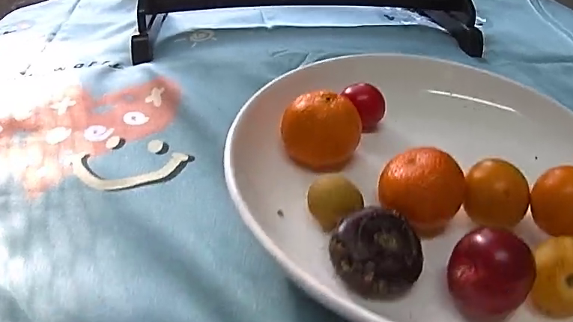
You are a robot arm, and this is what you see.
Tell me which of the orange fruit at (x=323, y=126) and the white plate sits nearer to the lens. The orange fruit.
What's the actual width across the orange fruit at (x=323, y=126)? 45 mm.
